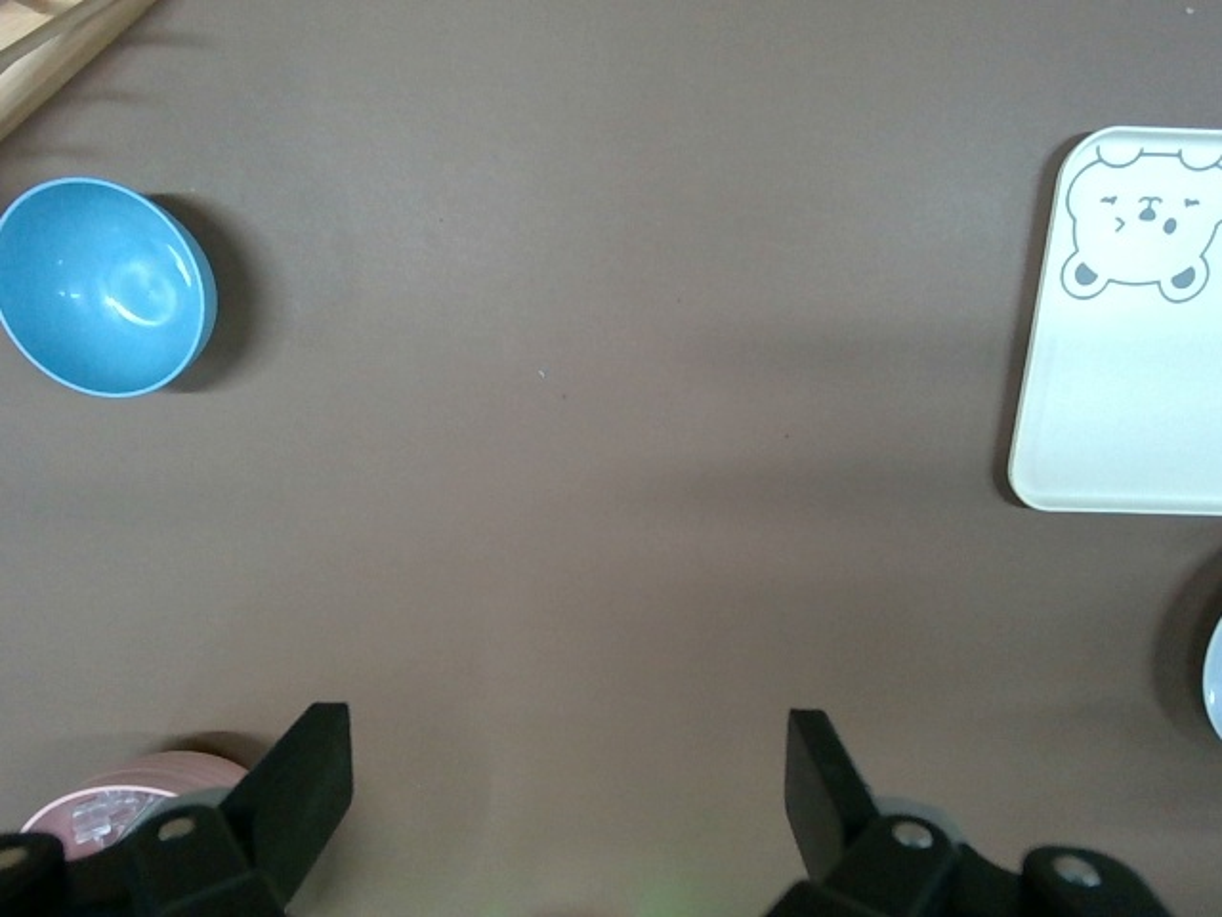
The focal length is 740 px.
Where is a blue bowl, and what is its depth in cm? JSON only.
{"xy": [107, 287], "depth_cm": 50.0}
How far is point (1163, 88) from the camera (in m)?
0.490
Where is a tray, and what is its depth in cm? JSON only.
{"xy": [1117, 430], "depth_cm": 54.3}
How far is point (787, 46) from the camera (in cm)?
48.1
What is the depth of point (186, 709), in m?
0.595
